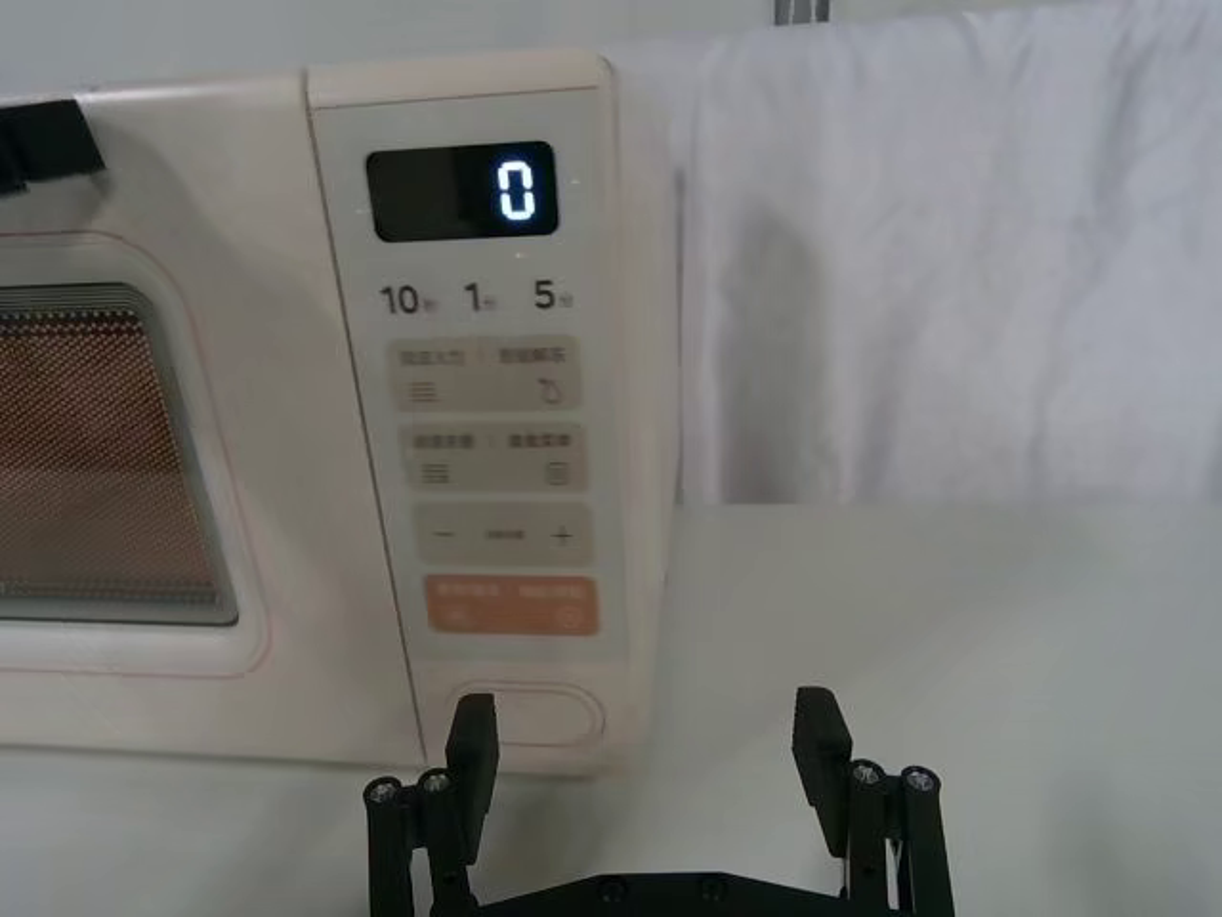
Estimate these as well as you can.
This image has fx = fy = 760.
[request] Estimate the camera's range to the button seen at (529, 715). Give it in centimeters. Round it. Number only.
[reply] 27
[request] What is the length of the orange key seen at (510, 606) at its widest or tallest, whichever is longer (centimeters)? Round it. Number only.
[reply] 6
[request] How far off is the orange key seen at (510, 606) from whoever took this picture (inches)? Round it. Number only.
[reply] 10
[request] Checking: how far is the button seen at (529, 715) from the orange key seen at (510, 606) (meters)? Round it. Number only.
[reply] 0.05
